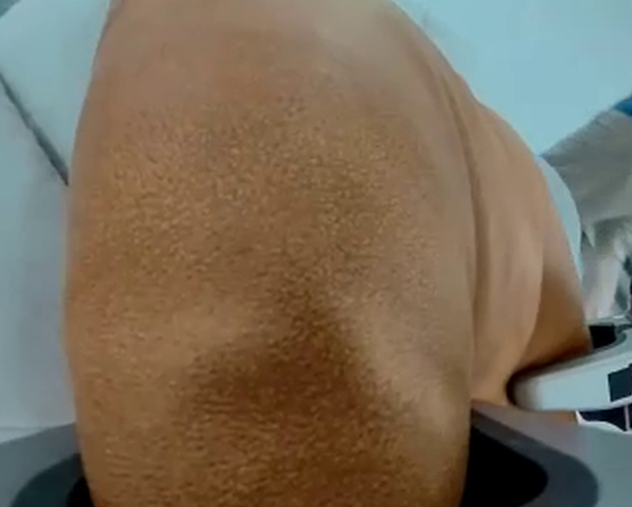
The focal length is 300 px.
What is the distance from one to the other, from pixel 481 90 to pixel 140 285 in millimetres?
469

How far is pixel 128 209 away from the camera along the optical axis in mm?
97

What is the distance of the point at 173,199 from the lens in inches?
3.80

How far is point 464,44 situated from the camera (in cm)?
34.4

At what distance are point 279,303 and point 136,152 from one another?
0.247 ft

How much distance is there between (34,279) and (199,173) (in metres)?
0.152

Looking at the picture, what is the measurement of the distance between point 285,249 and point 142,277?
0.051m

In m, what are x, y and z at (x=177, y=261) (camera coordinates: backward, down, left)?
(-0.095, 0.003, 0.046)

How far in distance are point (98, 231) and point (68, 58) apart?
0.560 ft

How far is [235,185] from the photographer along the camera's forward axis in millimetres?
99

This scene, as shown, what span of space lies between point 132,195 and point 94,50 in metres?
0.171

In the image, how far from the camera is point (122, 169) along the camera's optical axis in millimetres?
97

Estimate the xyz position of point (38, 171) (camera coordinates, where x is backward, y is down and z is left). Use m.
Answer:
(-0.161, -0.058, 0.193)

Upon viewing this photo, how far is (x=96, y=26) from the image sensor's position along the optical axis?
0.161 metres

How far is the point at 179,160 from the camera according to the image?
9.6 cm

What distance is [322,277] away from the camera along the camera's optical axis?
0.097 m

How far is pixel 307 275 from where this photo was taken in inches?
3.80

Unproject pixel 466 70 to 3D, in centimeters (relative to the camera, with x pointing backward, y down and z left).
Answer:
(-35.1, -25.1, -20.5)
